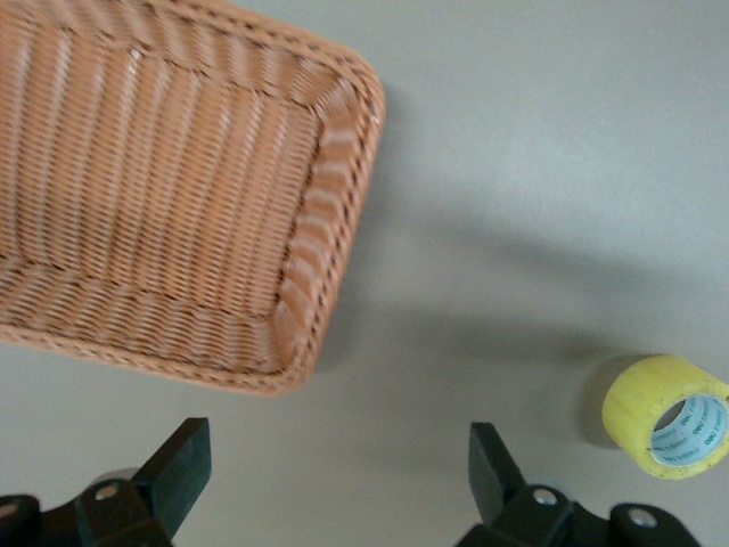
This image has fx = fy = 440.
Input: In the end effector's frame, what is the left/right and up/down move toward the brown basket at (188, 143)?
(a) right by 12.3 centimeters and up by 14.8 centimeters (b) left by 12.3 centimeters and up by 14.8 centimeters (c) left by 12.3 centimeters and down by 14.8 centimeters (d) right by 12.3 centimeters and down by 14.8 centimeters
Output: b
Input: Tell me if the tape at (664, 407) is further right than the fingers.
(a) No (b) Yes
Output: b
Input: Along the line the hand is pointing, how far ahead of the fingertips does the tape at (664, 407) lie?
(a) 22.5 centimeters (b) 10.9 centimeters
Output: a
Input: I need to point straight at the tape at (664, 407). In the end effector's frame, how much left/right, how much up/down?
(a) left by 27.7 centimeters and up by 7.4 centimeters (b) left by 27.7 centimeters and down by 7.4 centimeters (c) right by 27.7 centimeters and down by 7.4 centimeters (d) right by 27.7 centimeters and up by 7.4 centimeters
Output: c
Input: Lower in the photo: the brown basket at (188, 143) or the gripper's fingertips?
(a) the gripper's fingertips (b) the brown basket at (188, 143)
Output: a
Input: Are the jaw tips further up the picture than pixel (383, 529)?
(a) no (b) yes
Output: b
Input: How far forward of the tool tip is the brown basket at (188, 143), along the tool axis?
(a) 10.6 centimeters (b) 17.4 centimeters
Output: b
